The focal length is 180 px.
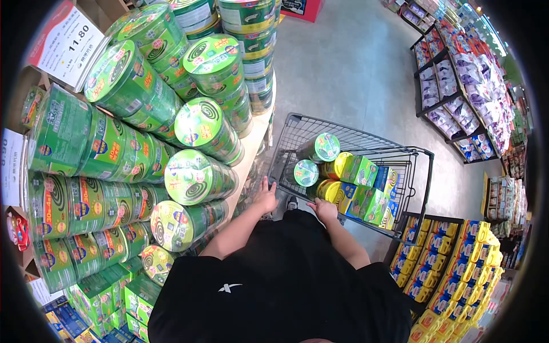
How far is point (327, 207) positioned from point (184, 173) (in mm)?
535

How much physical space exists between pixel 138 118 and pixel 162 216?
247 mm

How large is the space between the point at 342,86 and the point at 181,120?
5.408 ft

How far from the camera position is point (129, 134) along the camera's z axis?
10.80 inches

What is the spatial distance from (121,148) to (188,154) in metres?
0.174

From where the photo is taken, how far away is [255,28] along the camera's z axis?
0.308 metres

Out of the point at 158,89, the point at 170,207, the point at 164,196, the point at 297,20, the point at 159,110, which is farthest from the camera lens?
the point at 297,20

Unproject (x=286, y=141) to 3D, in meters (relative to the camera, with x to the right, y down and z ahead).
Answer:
(0.100, -0.186, 1.045)

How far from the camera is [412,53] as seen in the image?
149.0 cm

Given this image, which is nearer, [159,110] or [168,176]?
[159,110]

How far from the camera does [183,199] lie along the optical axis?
38.6 centimetres

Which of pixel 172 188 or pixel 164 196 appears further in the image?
pixel 164 196

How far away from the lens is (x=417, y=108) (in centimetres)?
143.4

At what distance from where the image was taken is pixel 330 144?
777mm

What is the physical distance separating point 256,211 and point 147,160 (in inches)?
14.31

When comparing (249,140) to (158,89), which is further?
(249,140)

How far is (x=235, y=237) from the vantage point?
429mm

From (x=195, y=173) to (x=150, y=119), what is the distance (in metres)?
0.171

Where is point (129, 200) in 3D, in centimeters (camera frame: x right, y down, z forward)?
(-34.7, 7.2, 32.8)

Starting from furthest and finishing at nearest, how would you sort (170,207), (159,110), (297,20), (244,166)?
(297,20), (244,166), (170,207), (159,110)

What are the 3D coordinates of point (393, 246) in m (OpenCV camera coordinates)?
(1.222, 0.737, 1.296)

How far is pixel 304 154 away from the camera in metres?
0.923

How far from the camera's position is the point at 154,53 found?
0.248 m
